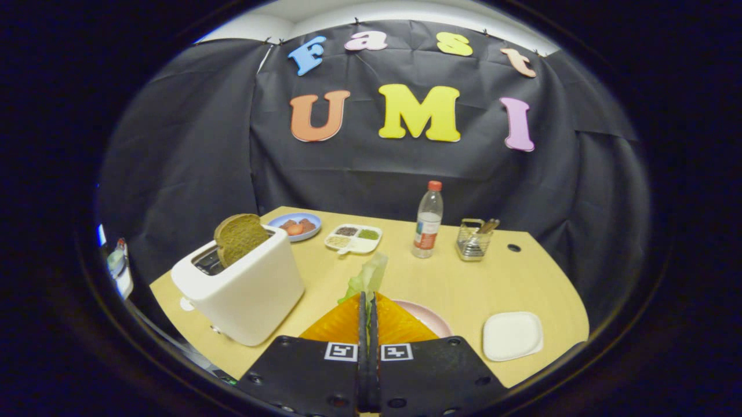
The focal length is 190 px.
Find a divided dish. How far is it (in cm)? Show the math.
Position in the image: (353, 238)
Endpoints: (325, 239), (381, 239)
Span in the image = 381 - 325 = 56 px
True span ≈ 17.3 cm
Depth = focal length * true span / span in the image = 190 * 17.3 / 56 = 58.7 cm
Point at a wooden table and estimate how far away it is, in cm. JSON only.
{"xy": [441, 278], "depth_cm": 40.6}
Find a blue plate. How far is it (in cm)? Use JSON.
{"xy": [307, 236], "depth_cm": 56.1}
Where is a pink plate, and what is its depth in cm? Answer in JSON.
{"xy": [432, 317], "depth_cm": 26.1}
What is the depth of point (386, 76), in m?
0.642
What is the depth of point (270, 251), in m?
0.229
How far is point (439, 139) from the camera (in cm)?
72.2
